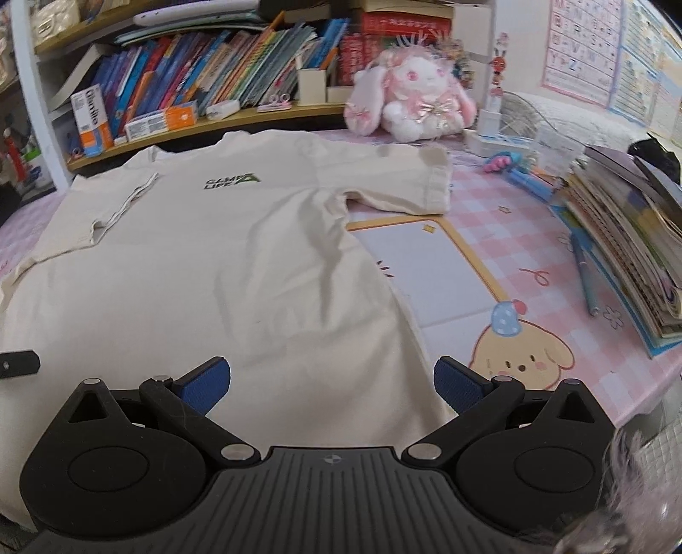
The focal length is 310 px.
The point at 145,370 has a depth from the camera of 205 mm.
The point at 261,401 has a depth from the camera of 191 mm.
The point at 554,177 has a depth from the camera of 387 mm.
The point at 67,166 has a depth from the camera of 473 mm.
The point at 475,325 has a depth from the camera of 234 mm.
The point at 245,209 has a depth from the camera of 352 mm.
